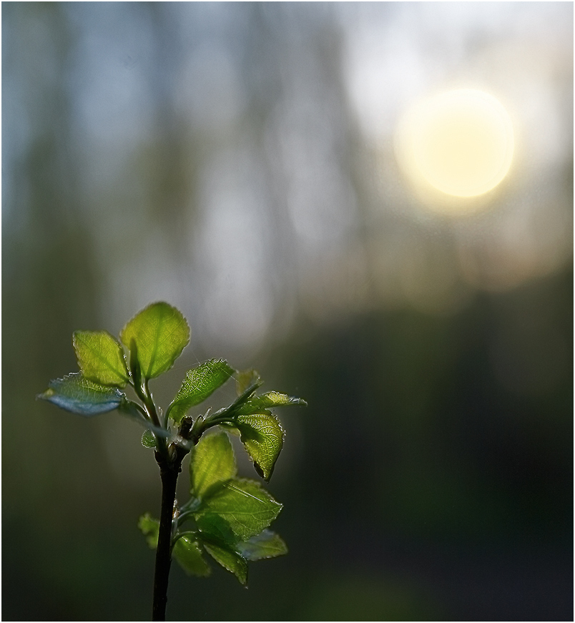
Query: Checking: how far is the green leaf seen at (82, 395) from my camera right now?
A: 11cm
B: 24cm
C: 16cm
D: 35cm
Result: B
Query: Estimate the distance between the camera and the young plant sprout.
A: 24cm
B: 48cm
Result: A
